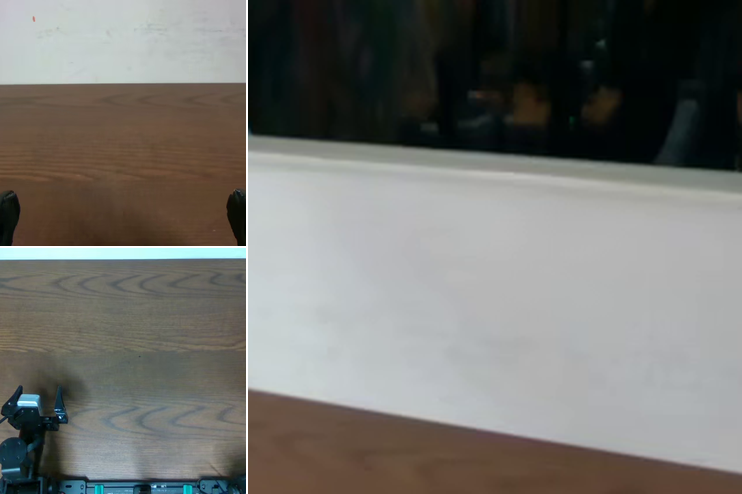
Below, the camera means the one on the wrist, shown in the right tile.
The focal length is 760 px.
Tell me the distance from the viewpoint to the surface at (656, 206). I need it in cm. I'd estimate 87.5 cm.
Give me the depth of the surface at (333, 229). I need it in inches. 39.2 in.
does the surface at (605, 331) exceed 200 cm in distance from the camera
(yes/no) no
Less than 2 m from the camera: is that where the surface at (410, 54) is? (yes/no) yes
